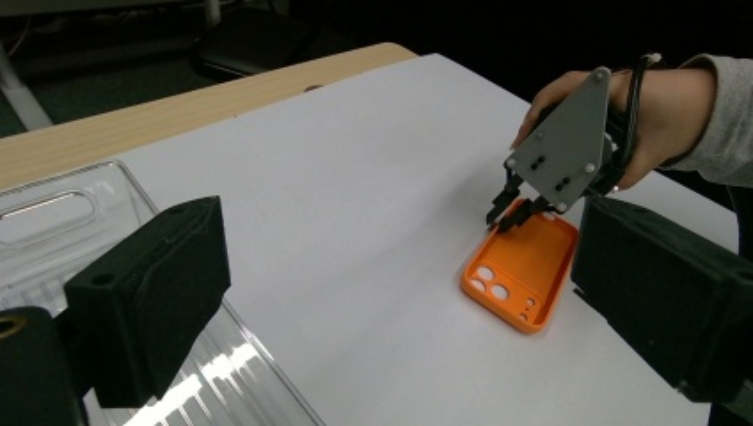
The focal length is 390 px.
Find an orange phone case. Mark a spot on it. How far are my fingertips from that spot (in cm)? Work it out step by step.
Where the fingertips would meet: pixel (411, 235), depth ≈ 11.2 cm
Orange phone case: pixel (519, 267), depth ≈ 35.3 cm
Forward = object depth - fingertip depth = 35.3 - 11.2 = 24.1 cm
Right of the fingertips ≈ 12.3 cm
Down from the fingertips ≈ 4.4 cm
Straight-line distance = sqrt(forward^2 + right^2 + down^2) = sqrt(24.1^2 + 12.3^2 + 4.4^2) = 27.4 cm
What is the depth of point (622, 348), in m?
0.315
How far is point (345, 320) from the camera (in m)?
0.282
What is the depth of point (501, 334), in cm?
30.1
